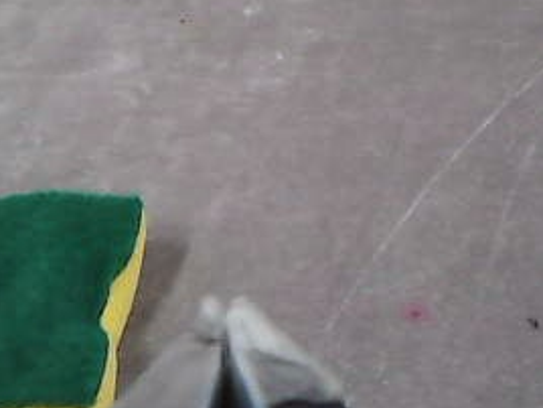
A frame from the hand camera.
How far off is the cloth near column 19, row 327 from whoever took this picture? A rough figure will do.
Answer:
It's roughly 27 centimetres from the lens.
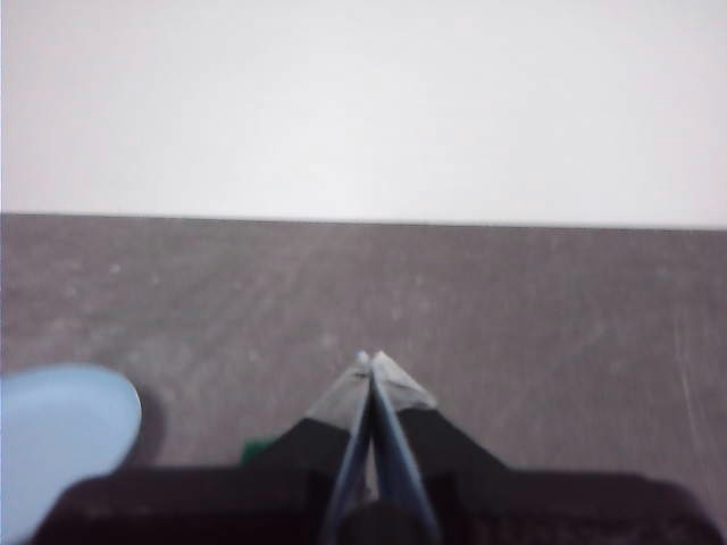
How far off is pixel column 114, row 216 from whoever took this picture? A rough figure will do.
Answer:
It's roughly 90 centimetres from the lens.
